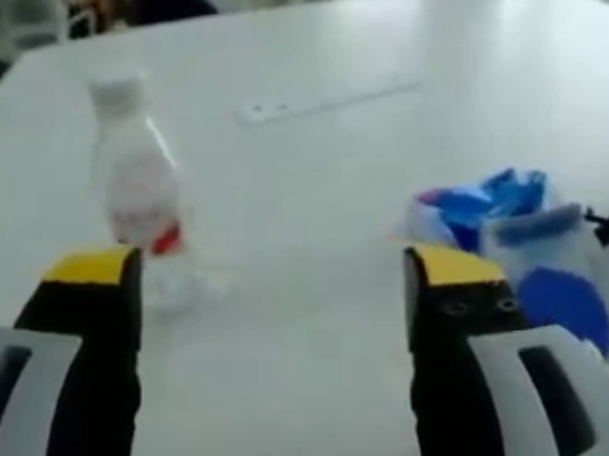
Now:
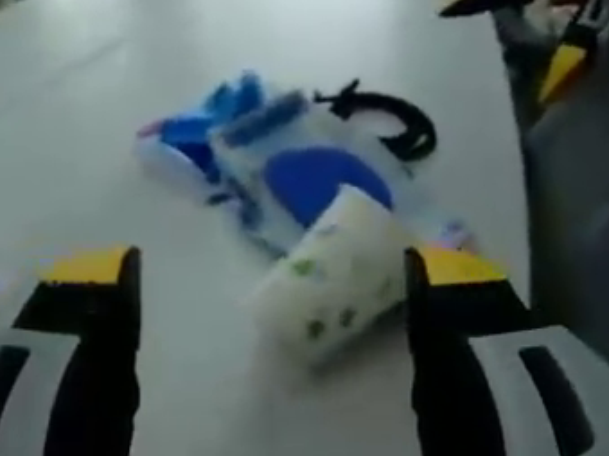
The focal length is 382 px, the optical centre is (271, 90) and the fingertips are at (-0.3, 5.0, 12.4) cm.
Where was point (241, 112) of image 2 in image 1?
[520, 211]
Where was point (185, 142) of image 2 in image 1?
[458, 223]
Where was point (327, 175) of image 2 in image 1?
[570, 306]
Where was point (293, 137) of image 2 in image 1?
[557, 254]
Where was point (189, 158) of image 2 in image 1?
[455, 239]
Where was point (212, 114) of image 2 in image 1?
[488, 198]
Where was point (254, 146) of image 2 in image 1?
[520, 250]
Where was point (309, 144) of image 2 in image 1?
[567, 268]
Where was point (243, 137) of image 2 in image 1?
[513, 237]
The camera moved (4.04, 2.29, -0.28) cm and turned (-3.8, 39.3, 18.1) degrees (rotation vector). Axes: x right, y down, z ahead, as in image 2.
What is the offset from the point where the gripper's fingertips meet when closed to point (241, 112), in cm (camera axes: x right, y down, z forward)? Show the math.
Same point in image 1: (520, 211)
Lens distortion: too large to triangulate
Depth by eye ≈ 34.4 cm
Right of the camera = (x − centre x) × depth / focal length = (241 − 271) × 34.4 / 382 = -2.7 cm
Down from the camera = (y − centre y) × depth / focal length = (112 − 90) × 34.4 / 382 = 2.0 cm
From the fingertips = (right, down, depth) − fingertips = (-2.7, 2.0, 34.4) − (-0.3, 5.0, 12.4) = (-2.4, -3.0, 22.0) cm
Is that point where the fingertips would close? no
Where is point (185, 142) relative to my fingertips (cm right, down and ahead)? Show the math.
Same point in image 1: (458, 223)
Lens distortion: too large to triangulate
Depth by eye ≈ 30.6 cm
Right of the camera = (x − centre x) × depth / focal length = (185 − 271) × 30.6 / 382 = -6.9 cm
Down from the camera = (y − centre y) × depth / focal length = (142 − 90) × 30.6 / 382 = 4.2 cm
From the fingertips = (right, down, depth) − fingertips = (-6.9, 4.2, 30.6) − (-0.3, 5.0, 12.4) = (-6.6, -0.8, 18.2) cm
Is that point where the fingertips would close? no
